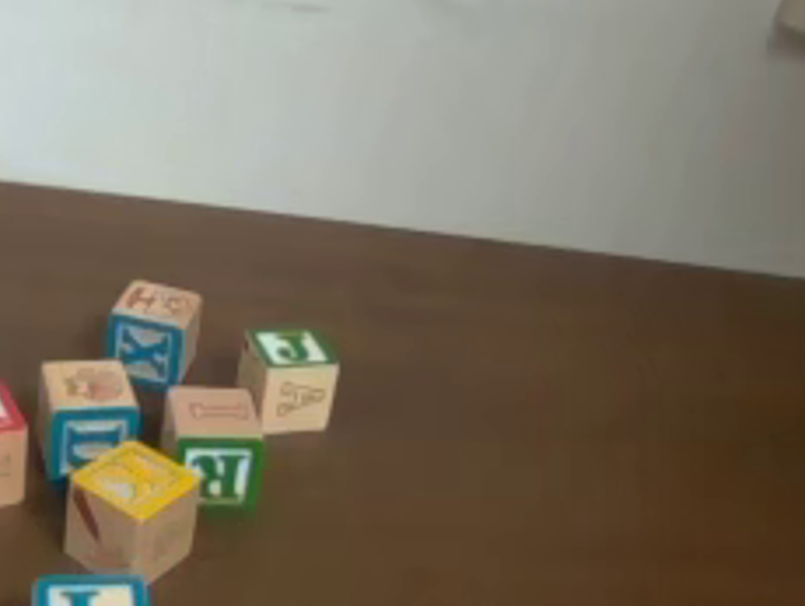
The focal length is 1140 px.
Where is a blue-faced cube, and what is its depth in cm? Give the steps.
Position in the image: (155, 313)
Edge pixels: (111, 327), (194, 344)
Size in pixels = sqrt((194 - 111)^2 + (344 - 327)^2) = 85 px
Actual size ≈ 3.3 cm
Distance = focal length * actual size / size in pixels = 1140 * 3.3 / 85 = 44.3 cm
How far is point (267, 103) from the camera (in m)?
0.620
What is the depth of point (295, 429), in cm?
44.9
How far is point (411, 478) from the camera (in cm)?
43.4
